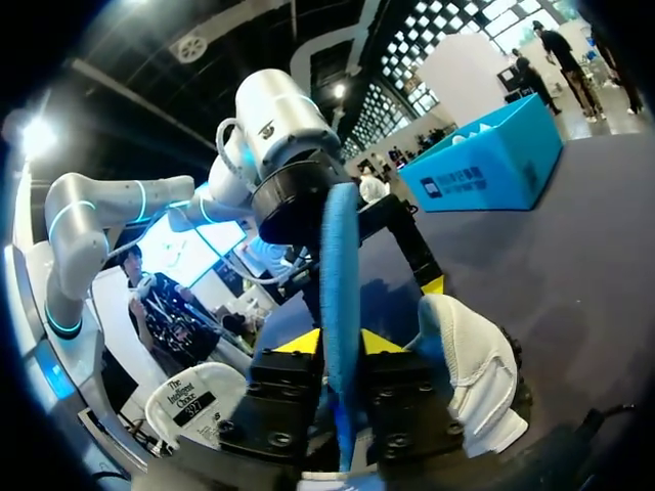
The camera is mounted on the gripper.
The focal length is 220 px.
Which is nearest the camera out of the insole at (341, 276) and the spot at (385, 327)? insole at (341, 276)
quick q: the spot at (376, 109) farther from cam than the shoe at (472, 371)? Yes.
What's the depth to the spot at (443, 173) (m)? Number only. 0.395
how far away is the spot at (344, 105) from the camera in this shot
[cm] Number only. 676.3
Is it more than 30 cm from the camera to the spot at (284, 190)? No.
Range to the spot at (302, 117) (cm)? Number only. 18.5
